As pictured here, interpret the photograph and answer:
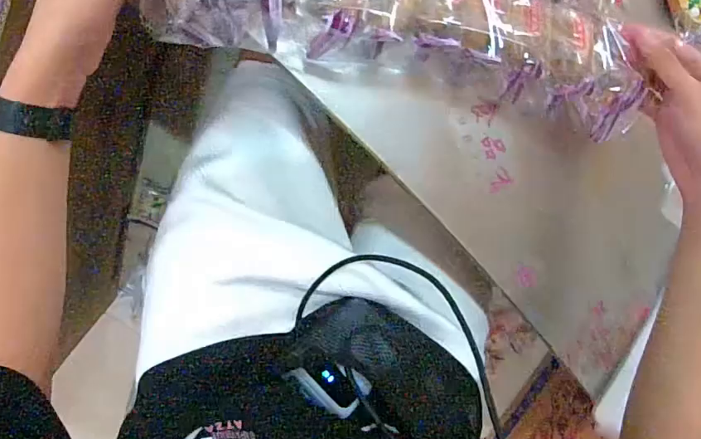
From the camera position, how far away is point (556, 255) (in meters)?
0.429

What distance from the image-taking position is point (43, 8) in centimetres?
23.2

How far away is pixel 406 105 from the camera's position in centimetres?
38.8

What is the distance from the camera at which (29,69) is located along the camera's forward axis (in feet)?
0.766

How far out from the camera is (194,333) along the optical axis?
0.432 meters

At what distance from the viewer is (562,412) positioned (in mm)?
987

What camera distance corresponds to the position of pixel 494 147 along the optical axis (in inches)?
15.74

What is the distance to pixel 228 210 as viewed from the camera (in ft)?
1.479
